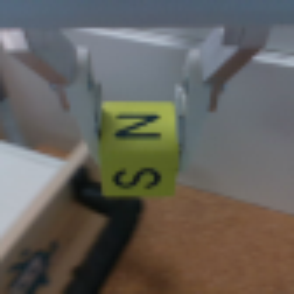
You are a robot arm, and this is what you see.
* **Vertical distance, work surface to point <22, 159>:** 11.4 cm
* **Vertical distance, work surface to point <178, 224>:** 0.0 cm
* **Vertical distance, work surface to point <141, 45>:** 23.1 cm
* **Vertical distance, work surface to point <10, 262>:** 16.5 cm
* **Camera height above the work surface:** 46.6 cm
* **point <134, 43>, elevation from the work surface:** 23.3 cm
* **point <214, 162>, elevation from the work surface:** 6.8 cm
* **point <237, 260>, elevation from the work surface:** 0.0 cm
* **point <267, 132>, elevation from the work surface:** 14.5 cm
